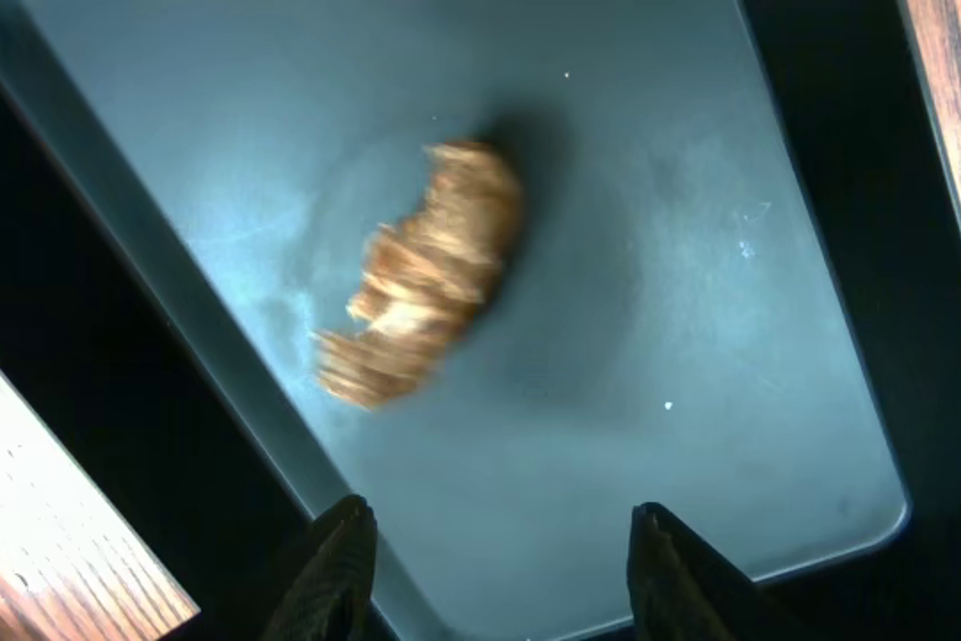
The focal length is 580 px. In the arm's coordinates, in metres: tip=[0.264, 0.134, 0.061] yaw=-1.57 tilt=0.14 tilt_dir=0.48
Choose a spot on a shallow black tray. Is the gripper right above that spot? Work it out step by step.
Shallow black tray: at (32, 282)
Spot straight below the gripper: (517, 362)
Offset right in the picture ~ -0.119 m
Offset up in the picture ~ 0.026 m
Picture right, in the arm's axes = (cos(yaw), sin(yaw)) = (cos(-1.57), sin(-1.57)) = (0.001, -1.000)
Picture up, in the arm's axes = (-sin(yaw), cos(yaw)) = (1.000, 0.001)
Move = offset right * picture right + offset up * picture up = -0.119 * (0.001, -1.000) + 0.026 * (1.000, 0.001) = (0.026, 0.119) m
Target = tip + move = (0.264, 0.134) + (0.026, 0.119) = (0.290, 0.253) m
Length of the move = sqrt(0.026**2 + 0.119**2) = 0.122 m
Lined up (within 0.02 m)? 0.122 >= 0.02, so no
